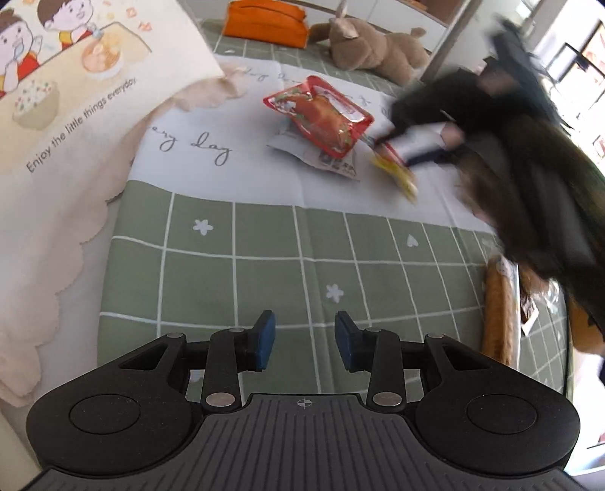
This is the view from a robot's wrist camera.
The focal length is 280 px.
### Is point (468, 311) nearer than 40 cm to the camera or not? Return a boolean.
true

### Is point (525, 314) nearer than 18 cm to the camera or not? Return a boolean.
false

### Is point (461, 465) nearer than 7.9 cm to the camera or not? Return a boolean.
true

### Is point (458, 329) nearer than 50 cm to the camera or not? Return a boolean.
true

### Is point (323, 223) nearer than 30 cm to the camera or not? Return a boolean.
true

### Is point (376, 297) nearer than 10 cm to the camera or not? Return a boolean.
false

